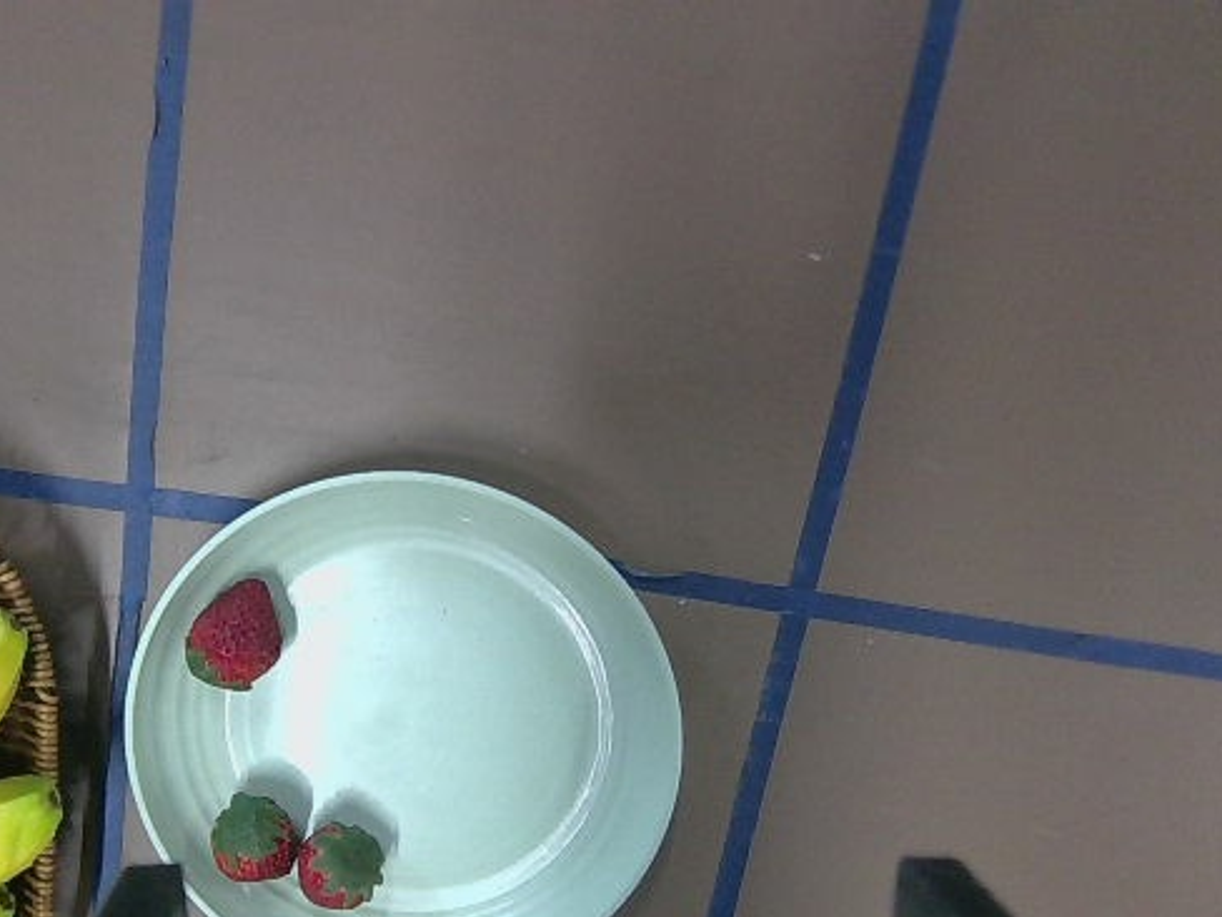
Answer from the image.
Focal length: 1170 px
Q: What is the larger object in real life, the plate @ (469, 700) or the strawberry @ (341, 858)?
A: The plate.
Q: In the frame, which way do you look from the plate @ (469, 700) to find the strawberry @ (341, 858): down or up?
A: Down.
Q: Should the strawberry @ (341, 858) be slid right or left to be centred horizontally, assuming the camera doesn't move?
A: Right.
